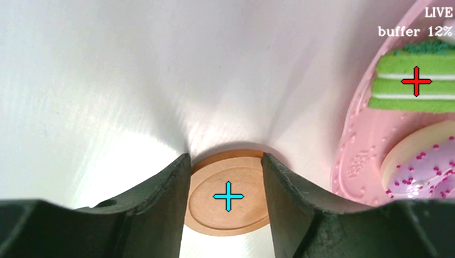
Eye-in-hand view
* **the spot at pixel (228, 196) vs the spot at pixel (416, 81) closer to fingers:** the spot at pixel (228, 196)
